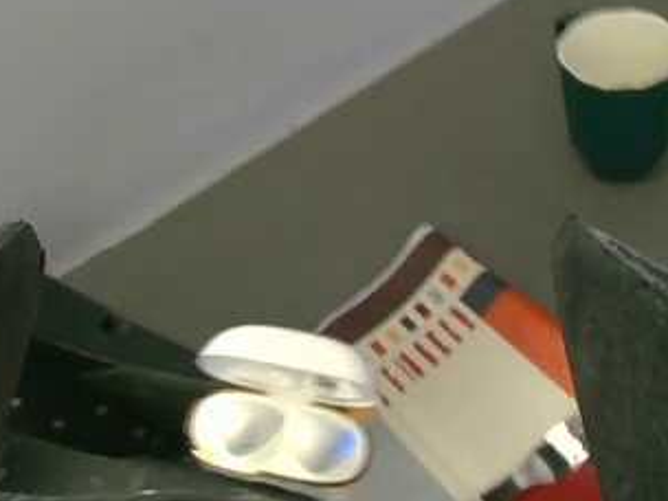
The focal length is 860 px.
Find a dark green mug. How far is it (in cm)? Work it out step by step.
Location: (622, 56)
Edges: (621, 9), (621, 181)
Apparent size = 181 - 9 = 172 px
Actual size ≈ 12.8 cm
Distance = focal length × actual size / apparent size = 860 × 12.8 / 172 = 64.0 cm
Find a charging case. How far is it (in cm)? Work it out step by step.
Location: (282, 425)
Edges: (273, 474), (294, 331)
Apparent size = √((294 - 273)² + (474 - 331)²) = 145 px
Actual size ≈ 4.0 cm
Distance = focal length × actual size / apparent size = 860 × 4.0 / 145 = 23.7 cm
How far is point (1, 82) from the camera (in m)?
0.67
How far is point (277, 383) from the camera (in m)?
0.25
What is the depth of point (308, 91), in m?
0.84
